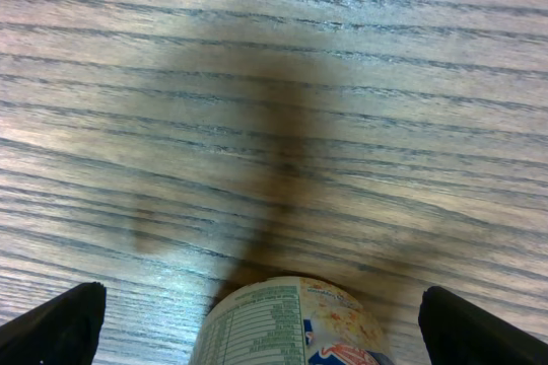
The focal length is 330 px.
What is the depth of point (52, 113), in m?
0.101
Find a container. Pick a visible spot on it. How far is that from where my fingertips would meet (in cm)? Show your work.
Where the fingertips would meet: at (263, 301), depth ≈ 9.5 cm
Container: at (290, 320), depth ≈ 9.0 cm
Forward = object depth − fingertip depth = 9.0 − 9.5 = -0.5 cm
Right of the fingertips ≈ 0.7 cm
Down from the fingertips ≈ 0.3 cm
Straight-line distance = √(forward² + right² + down²) = √((-0.5)² + 0.7² + 0.3²) = 0.9 cm
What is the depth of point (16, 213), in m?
0.110
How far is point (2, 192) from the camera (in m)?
0.109
